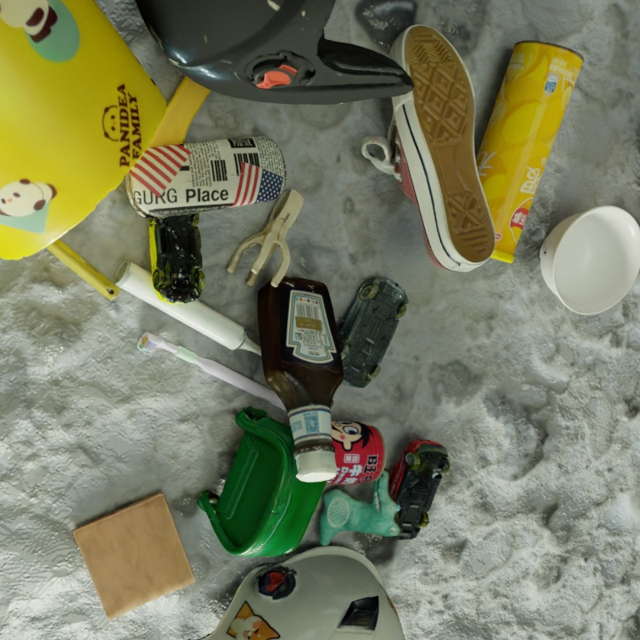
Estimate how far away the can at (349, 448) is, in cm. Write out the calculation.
Edge pixels: (321, 481), (379, 431)
True span ≈ 8.0 cm
Apparent span = √((379 − 321)² + (481 − 431)²) = 77 px
Focal length ≈ 820 px
Distance from the camera = focal length × true span ÷ apparent span = 820 × 8.0 ÷ 77 = 85.2 cm
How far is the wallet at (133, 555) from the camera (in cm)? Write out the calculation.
Edge pixels: (89, 575), (180, 537)
True span ≈ 10.2 cm
Apparent span = √((180 − 89)² + (575 − 537)²) = 99 px
Distance from the camera = focal length × true span ÷ apparent span = 820 × 10.2 ÷ 99 = 84.5 cm
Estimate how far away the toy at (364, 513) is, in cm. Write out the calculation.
Edge pixels: (322, 508), (399, 508)
True span ≈ 8.5 cm
Apparent span = 399 − 322 = 77 px
Distance from the camera = focal length × true span ÷ apparent span = 820 × 8.5 ÷ 77 = 90.5 cm
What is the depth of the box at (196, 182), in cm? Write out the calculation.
Edge pixels: (126, 187), (286, 166)
True span ≈ 14.7 cm
Apparent span = √((286 − 126)² + (187 − 166)²) = 161 px
Distance from the camera = focal length × true span ÷ apparent span = 820 × 14.7 ÷ 161 = 74.9 cm
